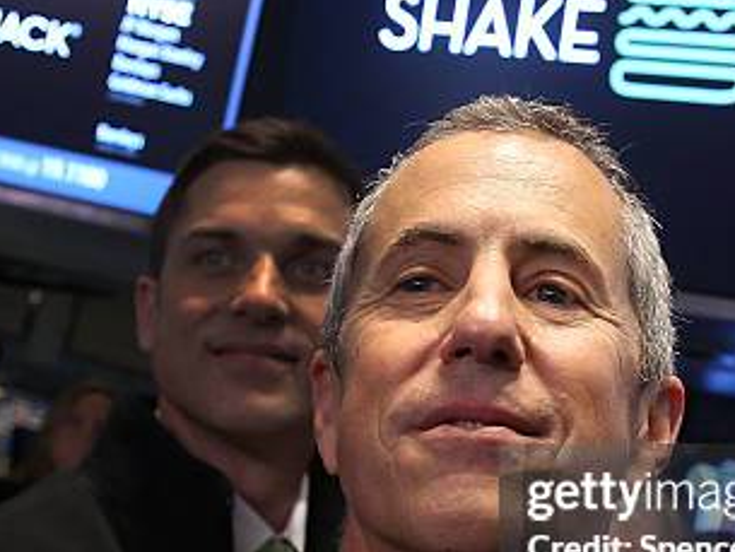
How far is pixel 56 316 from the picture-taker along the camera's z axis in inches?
144

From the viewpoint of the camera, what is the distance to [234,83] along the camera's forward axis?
10.4 ft

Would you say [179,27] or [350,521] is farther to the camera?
[179,27]

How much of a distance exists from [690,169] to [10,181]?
3.44 feet

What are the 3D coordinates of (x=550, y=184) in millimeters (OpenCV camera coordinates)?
(176, -88, 1918)

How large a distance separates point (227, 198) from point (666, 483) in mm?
1461

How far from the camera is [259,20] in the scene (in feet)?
10.5

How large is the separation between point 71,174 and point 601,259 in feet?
4.59

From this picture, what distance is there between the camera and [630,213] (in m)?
2.00

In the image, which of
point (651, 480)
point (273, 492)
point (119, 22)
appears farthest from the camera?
point (119, 22)

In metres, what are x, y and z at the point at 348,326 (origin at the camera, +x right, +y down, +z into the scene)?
(-0.02, 0.05, 1.92)

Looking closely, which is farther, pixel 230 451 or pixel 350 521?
pixel 230 451

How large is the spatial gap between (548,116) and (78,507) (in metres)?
0.82

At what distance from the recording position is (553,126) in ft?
6.64

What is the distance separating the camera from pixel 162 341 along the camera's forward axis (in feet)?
8.93

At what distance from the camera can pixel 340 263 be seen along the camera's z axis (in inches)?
79.4

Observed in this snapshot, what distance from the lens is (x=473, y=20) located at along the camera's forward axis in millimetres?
3127

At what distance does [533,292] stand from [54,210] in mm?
1410

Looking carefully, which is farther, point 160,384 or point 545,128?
point 160,384

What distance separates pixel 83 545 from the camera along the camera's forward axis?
2.41 metres

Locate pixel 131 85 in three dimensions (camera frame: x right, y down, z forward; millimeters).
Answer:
(-369, -297, 3129)

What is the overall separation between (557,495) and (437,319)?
430mm

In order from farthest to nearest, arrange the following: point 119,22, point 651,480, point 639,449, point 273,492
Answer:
point 119,22, point 273,492, point 639,449, point 651,480
